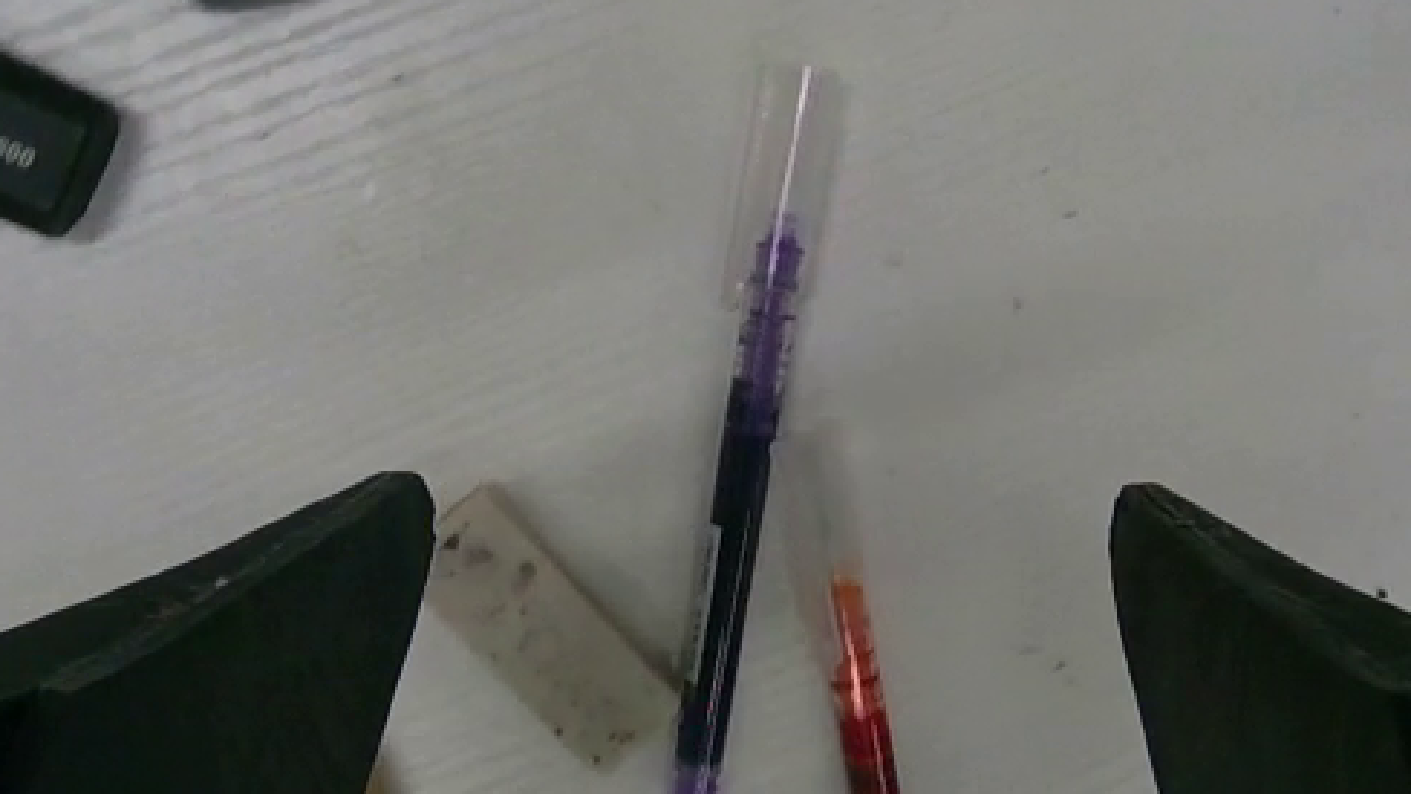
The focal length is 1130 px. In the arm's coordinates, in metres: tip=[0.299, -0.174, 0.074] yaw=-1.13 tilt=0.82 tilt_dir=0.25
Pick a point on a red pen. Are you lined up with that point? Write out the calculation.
Red pen: pixel (820, 526)
Spot straight below the gripper: (713, 441)
Gap right in the image ≈ 0.021 m
Gap up in the image ≈ -0.017 m
Image right, in the arm's axes = (cos(yaw), sin(yaw)) = (cos(-1.13), sin(-1.13)) = (0.427, -0.904)
Image up, in the arm's axes = (-sin(yaw), cos(yaw)) = (0.904, 0.427)
Move = gap right × image right + gap up × image up = 0.021 × (0.427, -0.904) + (-0.017) × (0.904, 0.427) = (-0.006, -0.026) m
New position = tip + move = (0.299, -0.174) + (-0.006, -0.026) = (0.293, -0.200) m
Distance to move = √((-0.006)² + (-0.026)²) = 0.027 m
Lined up (within 0.02 m)? 0.027 ≥ 0.02, so no
